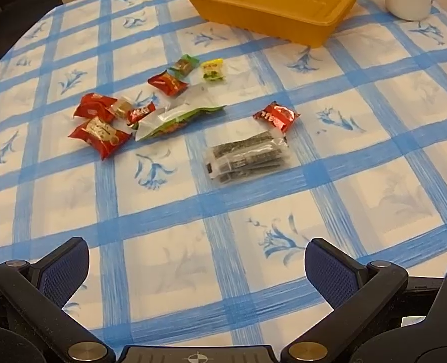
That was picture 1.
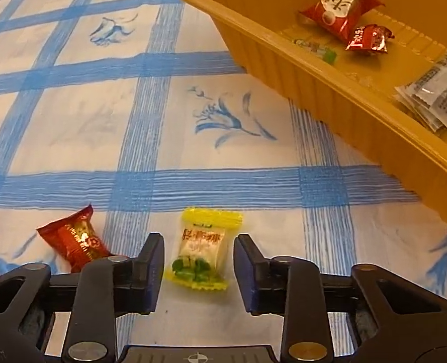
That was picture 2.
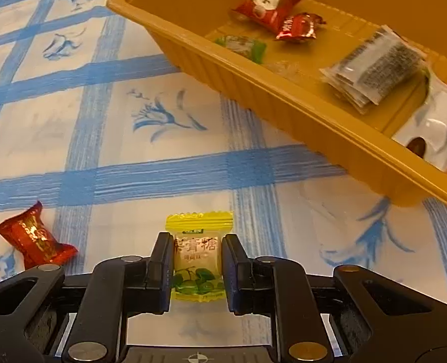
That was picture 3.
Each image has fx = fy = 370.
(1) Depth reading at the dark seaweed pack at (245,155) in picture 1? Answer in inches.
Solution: 14.9 inches
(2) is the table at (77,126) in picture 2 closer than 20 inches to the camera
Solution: yep
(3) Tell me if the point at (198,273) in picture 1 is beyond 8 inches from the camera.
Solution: yep
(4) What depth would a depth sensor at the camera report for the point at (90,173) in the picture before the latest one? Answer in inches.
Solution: 8.9 inches
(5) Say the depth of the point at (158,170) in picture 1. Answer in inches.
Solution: 16.3 inches
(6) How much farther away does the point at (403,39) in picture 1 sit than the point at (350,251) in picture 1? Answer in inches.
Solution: 6.2 inches
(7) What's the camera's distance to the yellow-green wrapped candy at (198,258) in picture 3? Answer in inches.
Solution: 5.2 inches
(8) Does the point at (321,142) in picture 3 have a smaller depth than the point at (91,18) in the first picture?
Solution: yep
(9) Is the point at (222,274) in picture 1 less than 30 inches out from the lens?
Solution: yep
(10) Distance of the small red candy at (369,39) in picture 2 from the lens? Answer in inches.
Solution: 10.2 inches
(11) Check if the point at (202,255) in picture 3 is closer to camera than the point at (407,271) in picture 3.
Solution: yep
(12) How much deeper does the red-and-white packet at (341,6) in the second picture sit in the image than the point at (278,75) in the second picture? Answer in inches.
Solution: 1.7 inches
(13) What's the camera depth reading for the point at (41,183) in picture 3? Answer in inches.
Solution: 9.2 inches
